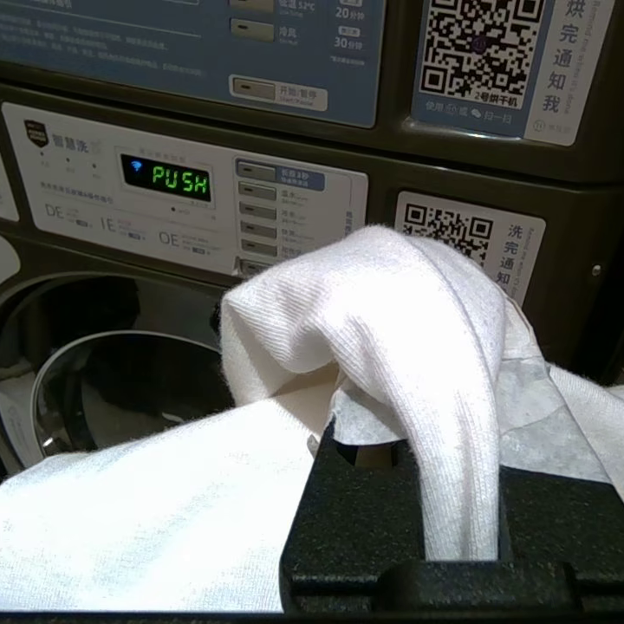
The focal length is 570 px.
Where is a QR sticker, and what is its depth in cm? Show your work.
Pixel: (482, 31)
Opposite edges: (425, 35), (534, 55)
Apparent span = sqrt((534 - 425)^2 + (55 - 35)^2) = 111 px
True span: about 6.1 cm
Depth = focal length * true span / apparent span = 570 * 6.1 / 111 = 31.3 cm
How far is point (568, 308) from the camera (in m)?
0.412
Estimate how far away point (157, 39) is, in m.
0.342
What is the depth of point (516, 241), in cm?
37.8
